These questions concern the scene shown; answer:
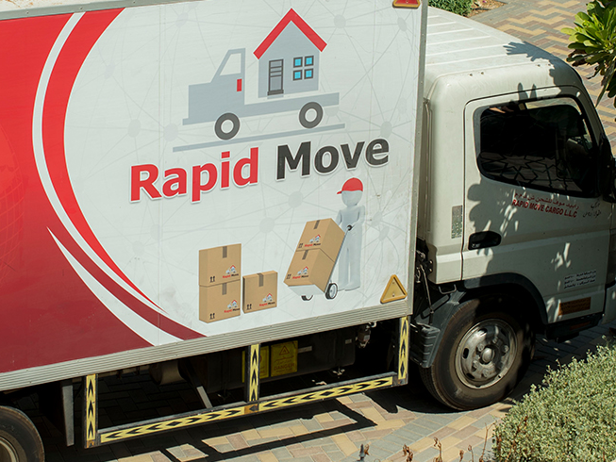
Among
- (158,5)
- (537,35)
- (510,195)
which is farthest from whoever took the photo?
(537,35)

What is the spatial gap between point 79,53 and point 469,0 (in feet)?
36.3

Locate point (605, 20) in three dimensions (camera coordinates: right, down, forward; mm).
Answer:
(1786, -1268, 8227)

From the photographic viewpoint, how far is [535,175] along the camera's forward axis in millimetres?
8771

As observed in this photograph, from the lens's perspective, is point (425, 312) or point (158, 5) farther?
point (425, 312)

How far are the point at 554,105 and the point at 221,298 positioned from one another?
2.57m

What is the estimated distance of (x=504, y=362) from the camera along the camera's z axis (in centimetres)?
933

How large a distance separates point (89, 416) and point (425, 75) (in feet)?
9.46

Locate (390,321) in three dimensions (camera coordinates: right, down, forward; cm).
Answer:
(52, 58, 867)

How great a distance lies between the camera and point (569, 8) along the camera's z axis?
695 inches

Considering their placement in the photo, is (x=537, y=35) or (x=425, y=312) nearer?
(x=425, y=312)

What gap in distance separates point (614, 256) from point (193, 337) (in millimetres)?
3250

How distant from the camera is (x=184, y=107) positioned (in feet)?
23.7

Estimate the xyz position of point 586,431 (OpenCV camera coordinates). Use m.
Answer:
(1.48, 1.07, 7.28)

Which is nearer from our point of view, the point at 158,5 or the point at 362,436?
the point at 158,5

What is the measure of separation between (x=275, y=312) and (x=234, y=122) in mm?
1224

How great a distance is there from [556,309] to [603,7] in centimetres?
206

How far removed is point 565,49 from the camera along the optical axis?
16.4m

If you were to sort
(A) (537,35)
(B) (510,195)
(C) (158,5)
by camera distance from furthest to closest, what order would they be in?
(A) (537,35)
(B) (510,195)
(C) (158,5)

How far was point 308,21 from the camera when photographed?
741 centimetres

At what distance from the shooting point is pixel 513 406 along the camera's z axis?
7919 mm

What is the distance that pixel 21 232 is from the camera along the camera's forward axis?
6999 mm

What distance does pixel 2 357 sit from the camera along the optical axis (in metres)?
7.17
